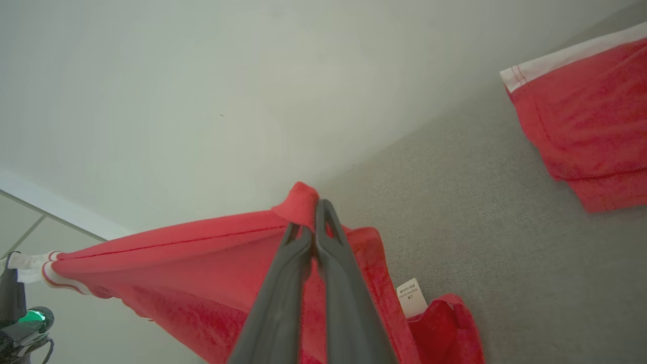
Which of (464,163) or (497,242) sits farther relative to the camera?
(464,163)

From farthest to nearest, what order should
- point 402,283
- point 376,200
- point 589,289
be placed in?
1. point 376,200
2. point 402,283
3. point 589,289

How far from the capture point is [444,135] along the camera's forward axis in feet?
0.890

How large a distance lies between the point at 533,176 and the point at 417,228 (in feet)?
0.337

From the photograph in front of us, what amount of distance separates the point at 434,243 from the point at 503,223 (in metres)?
0.056

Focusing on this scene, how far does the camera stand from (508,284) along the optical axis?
17.4cm

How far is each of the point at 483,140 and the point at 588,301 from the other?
0.148 m

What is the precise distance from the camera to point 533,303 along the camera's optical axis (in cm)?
16.1

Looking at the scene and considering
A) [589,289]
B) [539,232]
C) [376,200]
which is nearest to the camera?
[589,289]

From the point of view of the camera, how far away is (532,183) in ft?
0.640

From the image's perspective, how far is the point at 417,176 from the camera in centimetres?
26.6

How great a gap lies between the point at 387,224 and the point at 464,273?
83 millimetres

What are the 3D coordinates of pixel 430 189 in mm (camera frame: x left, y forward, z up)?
(-110, 249, -8)

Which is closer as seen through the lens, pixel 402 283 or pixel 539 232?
pixel 539 232

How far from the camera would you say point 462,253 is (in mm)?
203

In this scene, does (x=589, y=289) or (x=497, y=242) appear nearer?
(x=589, y=289)

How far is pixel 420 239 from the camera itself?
230 mm

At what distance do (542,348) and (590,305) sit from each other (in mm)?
39

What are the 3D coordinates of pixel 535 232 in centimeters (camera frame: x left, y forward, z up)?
(-15.9, 17.8, -3.8)

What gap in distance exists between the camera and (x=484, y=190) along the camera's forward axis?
0.215m

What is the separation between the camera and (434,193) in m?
0.243

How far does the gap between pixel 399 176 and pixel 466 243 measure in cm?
10.1

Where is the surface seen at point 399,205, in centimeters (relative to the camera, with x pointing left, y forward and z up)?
(-8.2, 26.1, -2.5)
